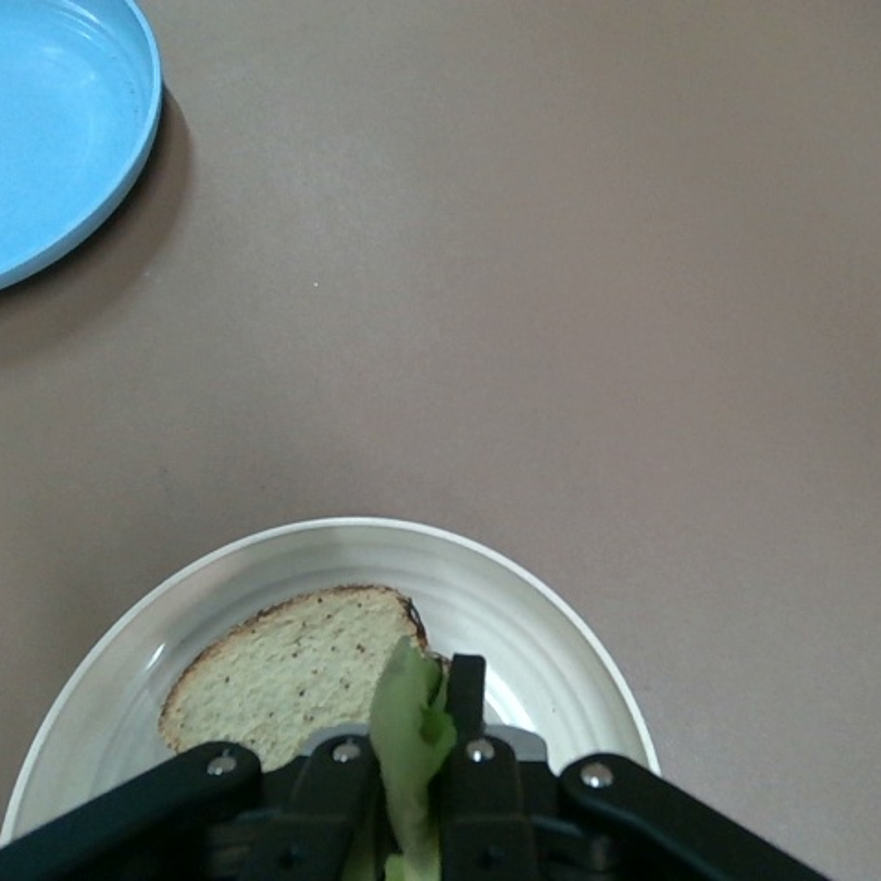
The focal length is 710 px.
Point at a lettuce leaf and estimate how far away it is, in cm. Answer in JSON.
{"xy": [413, 735], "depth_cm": 11.6}
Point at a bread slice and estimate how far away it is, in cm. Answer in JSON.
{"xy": [274, 689], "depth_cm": 23.0}
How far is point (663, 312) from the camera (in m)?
0.30
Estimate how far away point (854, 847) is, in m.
0.24
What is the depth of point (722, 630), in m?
0.26
